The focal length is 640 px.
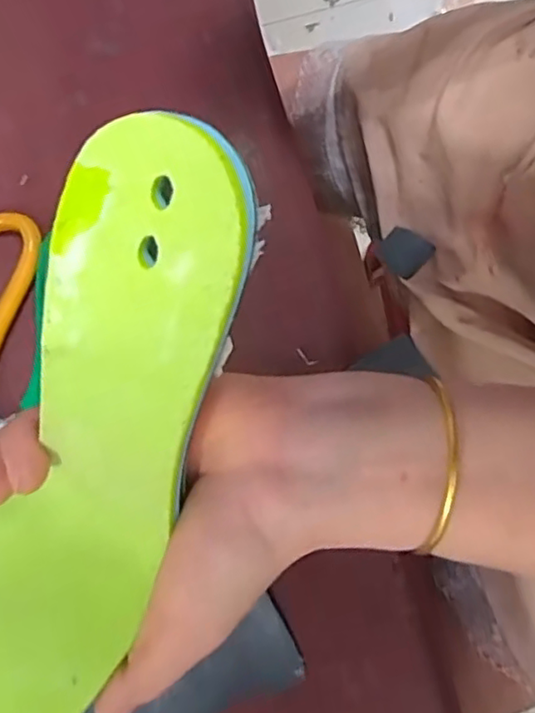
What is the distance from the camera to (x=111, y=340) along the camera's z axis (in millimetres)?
181

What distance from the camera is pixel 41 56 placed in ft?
1.133

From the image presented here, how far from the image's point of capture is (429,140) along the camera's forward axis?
15.98 inches

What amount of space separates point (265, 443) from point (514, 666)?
0.320 metres

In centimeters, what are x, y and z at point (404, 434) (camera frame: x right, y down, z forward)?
(4.4, 2.4, 20.9)

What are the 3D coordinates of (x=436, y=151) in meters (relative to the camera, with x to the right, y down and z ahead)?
(0.113, -0.137, 0.404)

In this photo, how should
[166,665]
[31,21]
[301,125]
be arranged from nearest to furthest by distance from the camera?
[166,665], [31,21], [301,125]

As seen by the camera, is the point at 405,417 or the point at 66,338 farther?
the point at 405,417

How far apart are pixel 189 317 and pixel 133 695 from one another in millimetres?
140

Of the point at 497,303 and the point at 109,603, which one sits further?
the point at 497,303

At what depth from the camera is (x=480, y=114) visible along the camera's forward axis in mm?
386

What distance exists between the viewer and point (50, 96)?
34.1cm

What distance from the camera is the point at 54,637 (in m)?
0.239

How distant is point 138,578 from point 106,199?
0.132 metres

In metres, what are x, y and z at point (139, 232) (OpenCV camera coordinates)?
(-0.034, -0.033, 0.167)

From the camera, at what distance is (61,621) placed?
0.785ft

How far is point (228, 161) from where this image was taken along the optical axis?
15.2cm

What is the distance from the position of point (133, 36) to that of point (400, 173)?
0.634 ft

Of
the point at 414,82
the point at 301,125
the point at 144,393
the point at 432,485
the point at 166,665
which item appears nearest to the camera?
the point at 144,393

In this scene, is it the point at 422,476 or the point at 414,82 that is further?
the point at 414,82

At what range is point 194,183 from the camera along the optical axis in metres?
0.157

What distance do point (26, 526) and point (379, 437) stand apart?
0.131 metres

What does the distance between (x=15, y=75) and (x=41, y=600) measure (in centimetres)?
26.8
